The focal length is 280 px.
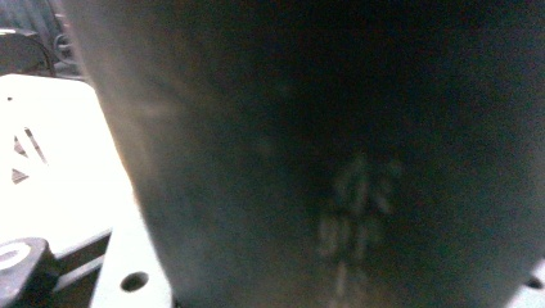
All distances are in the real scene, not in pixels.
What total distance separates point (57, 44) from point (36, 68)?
43.5 centimetres

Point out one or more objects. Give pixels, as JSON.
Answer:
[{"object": "dark cover", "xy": [321, 128]}]

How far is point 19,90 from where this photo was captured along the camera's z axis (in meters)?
0.29

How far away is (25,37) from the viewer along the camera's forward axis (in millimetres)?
1173

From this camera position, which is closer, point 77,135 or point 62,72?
point 77,135

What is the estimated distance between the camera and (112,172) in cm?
30.9

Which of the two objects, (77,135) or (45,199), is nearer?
(77,135)

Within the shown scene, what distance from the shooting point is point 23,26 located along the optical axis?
1.50 metres

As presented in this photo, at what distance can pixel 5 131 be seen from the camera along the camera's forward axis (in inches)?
11.54

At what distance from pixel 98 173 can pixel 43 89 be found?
103 millimetres

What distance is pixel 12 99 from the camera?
0.956 feet

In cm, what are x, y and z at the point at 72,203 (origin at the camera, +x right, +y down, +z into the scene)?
(-26.5, 6.5, 36.7)

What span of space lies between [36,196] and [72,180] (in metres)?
0.08

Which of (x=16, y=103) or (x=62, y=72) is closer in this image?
(x=16, y=103)

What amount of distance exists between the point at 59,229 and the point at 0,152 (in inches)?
4.07

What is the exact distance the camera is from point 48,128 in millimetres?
309

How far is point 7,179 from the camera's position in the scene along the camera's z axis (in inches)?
11.93

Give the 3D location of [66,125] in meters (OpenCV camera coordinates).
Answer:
(-0.218, -0.031, 0.292)
